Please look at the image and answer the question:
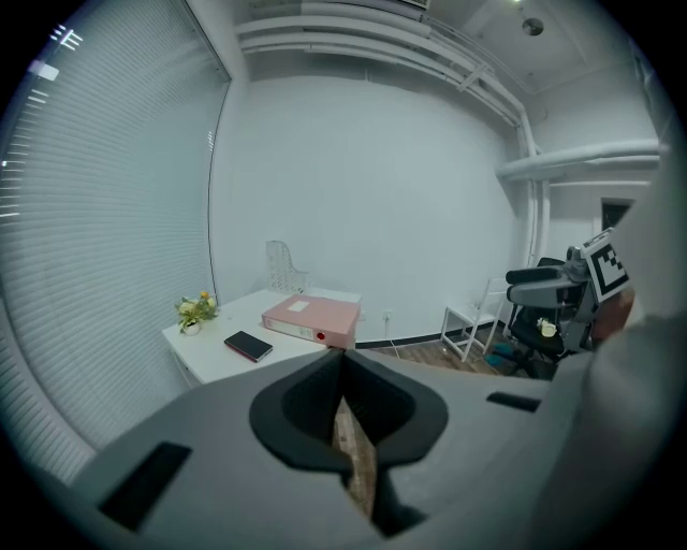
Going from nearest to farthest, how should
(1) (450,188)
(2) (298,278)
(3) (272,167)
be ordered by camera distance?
(2) (298,278) → (3) (272,167) → (1) (450,188)

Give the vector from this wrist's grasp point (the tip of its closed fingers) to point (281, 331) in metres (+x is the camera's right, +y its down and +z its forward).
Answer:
(-0.231, 0.160, 0.429)

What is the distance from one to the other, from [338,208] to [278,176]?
0.536 metres

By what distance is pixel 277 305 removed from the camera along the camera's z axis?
2.055ft

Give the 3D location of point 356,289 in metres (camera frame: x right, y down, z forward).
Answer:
(0.106, 0.147, 1.340)

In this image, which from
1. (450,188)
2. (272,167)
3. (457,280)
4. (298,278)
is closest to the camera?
(298,278)

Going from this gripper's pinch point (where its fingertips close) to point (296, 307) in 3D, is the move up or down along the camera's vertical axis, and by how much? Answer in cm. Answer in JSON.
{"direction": "down", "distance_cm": 8.9}

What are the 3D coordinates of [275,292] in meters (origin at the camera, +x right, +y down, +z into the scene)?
(-0.417, 0.126, 0.934)

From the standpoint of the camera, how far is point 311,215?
1185 millimetres

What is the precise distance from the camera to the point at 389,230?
1.268m

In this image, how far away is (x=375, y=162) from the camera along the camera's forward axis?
1.146 meters

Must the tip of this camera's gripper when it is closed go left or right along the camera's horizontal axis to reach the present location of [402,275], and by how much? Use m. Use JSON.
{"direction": "right", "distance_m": 0.494}

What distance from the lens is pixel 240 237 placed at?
3.774ft

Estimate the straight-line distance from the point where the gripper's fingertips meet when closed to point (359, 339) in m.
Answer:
1.467

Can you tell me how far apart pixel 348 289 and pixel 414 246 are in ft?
2.227

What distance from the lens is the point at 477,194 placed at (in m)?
1.271

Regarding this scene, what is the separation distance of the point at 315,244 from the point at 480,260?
1.683m

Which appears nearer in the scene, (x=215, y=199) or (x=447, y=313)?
(x=215, y=199)

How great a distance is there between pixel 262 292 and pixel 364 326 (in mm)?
922

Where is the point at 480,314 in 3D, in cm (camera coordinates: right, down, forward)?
(119.1, 37.1, 115.0)

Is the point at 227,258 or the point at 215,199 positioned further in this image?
the point at 227,258

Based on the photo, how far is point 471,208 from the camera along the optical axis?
4.253 feet

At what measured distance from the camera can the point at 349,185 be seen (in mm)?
1167

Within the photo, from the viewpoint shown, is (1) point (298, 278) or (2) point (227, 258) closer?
(1) point (298, 278)

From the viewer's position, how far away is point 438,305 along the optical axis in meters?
1.472

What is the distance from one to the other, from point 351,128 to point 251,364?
1.618 m

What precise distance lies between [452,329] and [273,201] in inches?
86.72
